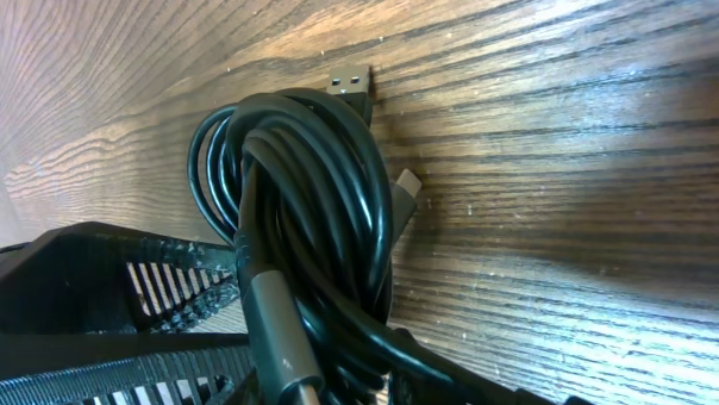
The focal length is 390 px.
Which is at less depth: the point at (500, 178) or the point at (686, 253)? Answer in a sentence. Answer: I'd say the point at (686, 253).
closer one? the point at (61, 387) / the point at (100, 94)
Tell me briefly. Answer: Closer: the point at (61, 387)
Which is nearer to us in this shot, the point at (677, 167) or the point at (570, 312)? Answer in a sentence. Answer: The point at (677, 167) is closer to the camera.
Depth to the point at (519, 316), please. Answer in a sentence. Answer: It's 111 mm away.
Between the point at (677, 167) and the point at (500, 178), what's the distance? Tell me briefly. Answer: 37 mm or so.
